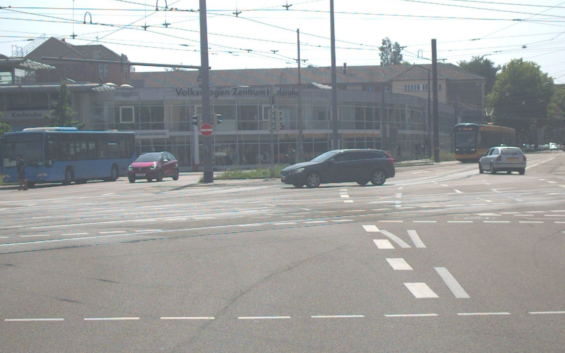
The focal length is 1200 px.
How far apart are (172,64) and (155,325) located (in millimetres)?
45965

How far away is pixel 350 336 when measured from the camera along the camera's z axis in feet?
33.7

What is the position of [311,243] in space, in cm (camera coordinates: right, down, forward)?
(47, 107, 1940)

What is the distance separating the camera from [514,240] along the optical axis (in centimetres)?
1973

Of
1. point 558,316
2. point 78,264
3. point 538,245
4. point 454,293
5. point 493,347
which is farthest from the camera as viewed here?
point 538,245

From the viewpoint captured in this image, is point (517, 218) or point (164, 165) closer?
point (517, 218)

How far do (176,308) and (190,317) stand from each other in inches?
26.2

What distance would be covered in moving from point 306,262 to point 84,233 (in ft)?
21.3

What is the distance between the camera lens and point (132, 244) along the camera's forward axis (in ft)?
63.0

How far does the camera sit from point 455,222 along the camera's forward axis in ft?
77.7

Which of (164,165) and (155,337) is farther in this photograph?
(164,165)

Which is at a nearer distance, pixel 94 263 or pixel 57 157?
pixel 94 263

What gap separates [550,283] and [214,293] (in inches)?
157

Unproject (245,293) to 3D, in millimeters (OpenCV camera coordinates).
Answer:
(-406, 1277, 13123)

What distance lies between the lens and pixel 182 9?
106ft

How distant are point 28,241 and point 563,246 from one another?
878cm

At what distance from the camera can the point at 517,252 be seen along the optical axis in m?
18.0

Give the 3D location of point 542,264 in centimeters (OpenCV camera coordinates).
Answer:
(352, 119, 1625)

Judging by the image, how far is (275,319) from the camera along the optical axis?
11180mm

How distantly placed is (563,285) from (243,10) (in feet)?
67.5

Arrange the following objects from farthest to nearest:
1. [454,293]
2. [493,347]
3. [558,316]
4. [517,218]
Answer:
1. [517,218]
2. [454,293]
3. [558,316]
4. [493,347]

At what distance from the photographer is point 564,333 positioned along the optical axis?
407 inches

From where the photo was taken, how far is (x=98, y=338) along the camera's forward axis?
32.6 feet
